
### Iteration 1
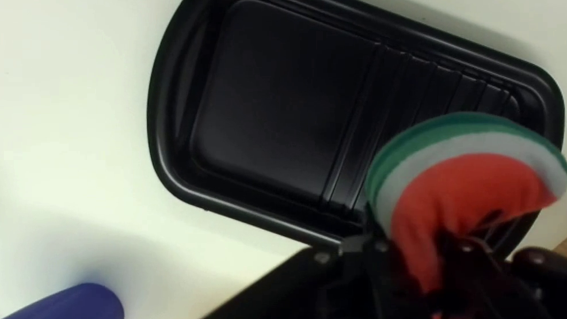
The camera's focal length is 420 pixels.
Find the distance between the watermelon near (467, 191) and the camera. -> 0.131 metres

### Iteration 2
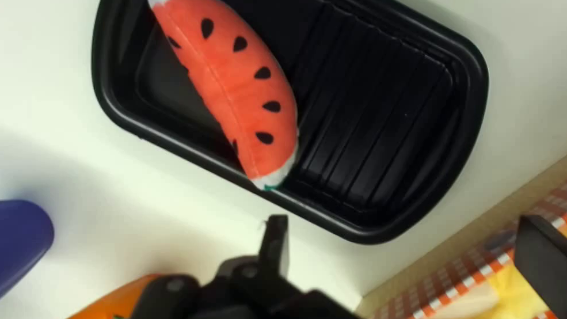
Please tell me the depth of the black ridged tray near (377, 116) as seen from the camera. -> 0.300 metres
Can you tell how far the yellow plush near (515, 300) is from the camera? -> 0.248 metres
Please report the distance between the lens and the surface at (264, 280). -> 0.112 metres
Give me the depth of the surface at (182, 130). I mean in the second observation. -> 0.311 metres
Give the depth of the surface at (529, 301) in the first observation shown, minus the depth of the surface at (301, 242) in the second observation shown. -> -0.237 metres
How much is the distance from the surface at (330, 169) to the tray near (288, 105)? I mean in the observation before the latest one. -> 0.053 metres
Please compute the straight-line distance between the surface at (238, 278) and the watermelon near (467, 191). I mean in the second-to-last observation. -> 0.229 metres
